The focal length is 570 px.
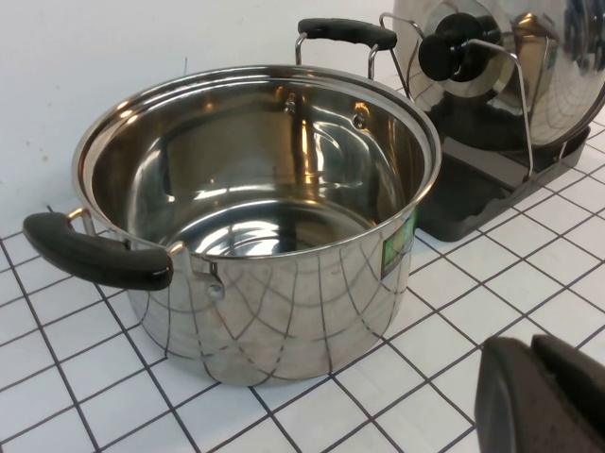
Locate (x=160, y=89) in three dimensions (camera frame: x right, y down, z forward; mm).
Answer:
(-107, -113, 444)

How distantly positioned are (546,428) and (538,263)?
1.392ft

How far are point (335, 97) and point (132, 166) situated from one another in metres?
0.167

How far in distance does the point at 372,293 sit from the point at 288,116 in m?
0.195

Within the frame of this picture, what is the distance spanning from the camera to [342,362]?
389mm

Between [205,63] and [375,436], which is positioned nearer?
[375,436]

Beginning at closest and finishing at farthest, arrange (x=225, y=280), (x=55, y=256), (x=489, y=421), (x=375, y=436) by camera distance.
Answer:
(x=489, y=421), (x=55, y=256), (x=225, y=280), (x=375, y=436)

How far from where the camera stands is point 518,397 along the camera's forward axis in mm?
87

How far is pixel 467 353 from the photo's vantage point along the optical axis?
1.320ft

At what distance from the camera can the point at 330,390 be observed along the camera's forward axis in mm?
381

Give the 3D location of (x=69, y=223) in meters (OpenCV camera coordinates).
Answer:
(-0.112, -0.005, 0.279)

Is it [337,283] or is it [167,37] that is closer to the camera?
[337,283]

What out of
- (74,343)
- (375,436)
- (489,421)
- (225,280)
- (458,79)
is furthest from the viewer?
(458,79)

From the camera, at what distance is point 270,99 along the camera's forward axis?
47.6 centimetres

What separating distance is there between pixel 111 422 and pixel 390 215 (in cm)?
24.8

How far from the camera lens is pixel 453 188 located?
1.820ft

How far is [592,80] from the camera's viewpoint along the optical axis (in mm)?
466

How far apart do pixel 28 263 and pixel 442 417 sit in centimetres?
35.7

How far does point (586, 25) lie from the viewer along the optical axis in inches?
16.79

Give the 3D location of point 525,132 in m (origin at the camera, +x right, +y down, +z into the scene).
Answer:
(0.194, -0.088, 0.495)

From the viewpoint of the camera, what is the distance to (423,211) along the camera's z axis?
525mm

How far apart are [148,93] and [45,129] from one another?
0.140 metres

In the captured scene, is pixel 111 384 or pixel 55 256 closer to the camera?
pixel 55 256
